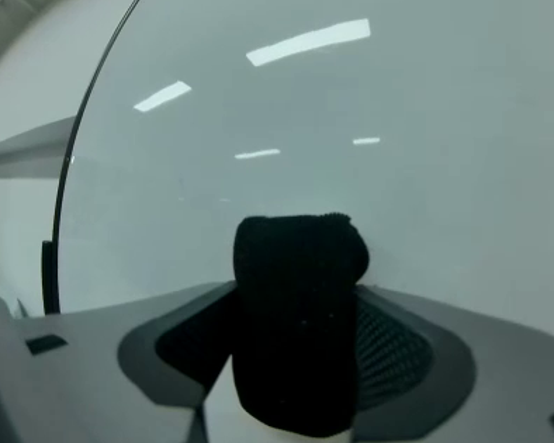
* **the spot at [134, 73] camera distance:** 182 mm
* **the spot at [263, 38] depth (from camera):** 131 mm
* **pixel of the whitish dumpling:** Not in frame
